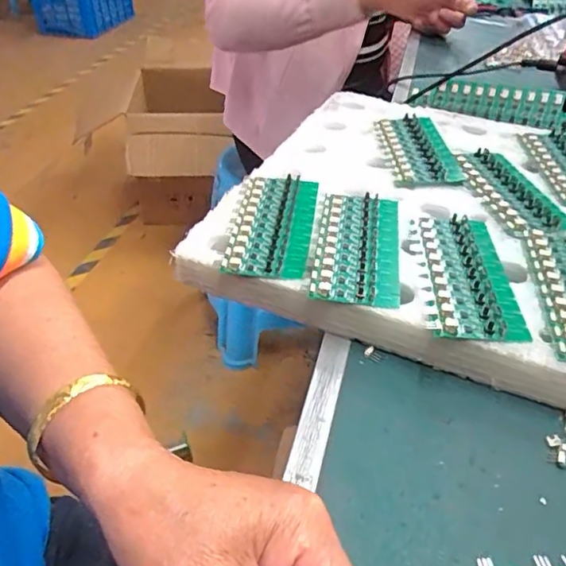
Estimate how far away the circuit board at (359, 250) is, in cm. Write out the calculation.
Edge pixels: (366, 193), (365, 306)
Real span ≈ 8.8 cm
Span in the image = √((366 − 365)² + (306 − 193)²) = 113 px
Focal length ≈ 550 px
Distance = focal length × real span / span in the image = 550 × 8.8 / 113 = 42.8 cm
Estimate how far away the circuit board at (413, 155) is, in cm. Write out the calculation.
Edge pixels: (374, 124), (463, 181)
Real span ≈ 10.6 cm
Span in the image = √((463 − 374)² + (181 − 124)²) = 106 px
Distance = focal length × real span / span in the image = 550 × 10.6 / 106 = 55.0 cm
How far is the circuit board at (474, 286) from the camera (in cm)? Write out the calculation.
Edge pixels: (466, 216), (466, 339)
Real span ≈ 8.9 cm
Span in the image = 339 − 216 = 123 px
Distance = focal length × real span / span in the image = 550 × 8.9 / 123 = 39.8 cm
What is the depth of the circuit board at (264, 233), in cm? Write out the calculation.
Edge pixels: (288, 175), (272, 279)
Real span ≈ 8.6 cm
Span in the image = √((288 − 272)² + (279 − 175)²) = 105 px
Distance = focal length × real span / span in the image = 550 × 8.6 / 105 = 45.0 cm
